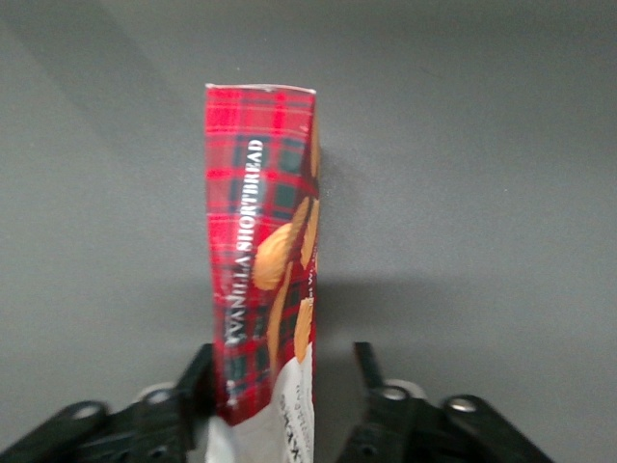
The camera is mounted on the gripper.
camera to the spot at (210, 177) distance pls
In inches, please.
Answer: 4.8 inches
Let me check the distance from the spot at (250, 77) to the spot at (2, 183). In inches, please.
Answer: 6.9 inches
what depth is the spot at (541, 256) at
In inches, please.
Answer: 9.6 inches
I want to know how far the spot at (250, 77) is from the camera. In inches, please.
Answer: 9.6 inches
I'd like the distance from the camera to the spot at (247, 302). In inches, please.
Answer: 5.0 inches
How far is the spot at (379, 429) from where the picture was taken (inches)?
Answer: 3.5 inches
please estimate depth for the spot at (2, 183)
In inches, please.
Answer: 9.5 inches
